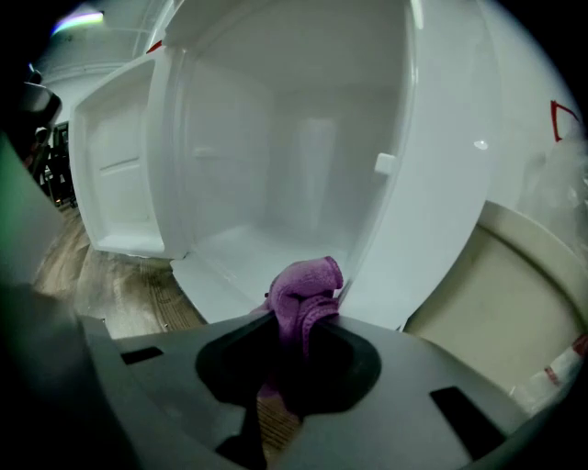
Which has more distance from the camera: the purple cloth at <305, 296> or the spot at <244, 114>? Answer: spot at <244, 114>
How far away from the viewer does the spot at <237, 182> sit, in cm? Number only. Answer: 22.0
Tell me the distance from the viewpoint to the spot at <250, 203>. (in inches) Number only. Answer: 10.1
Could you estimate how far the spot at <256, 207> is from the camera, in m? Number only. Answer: 0.270
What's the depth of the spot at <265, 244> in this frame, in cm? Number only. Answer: 24.6
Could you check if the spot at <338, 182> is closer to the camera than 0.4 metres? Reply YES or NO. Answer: YES
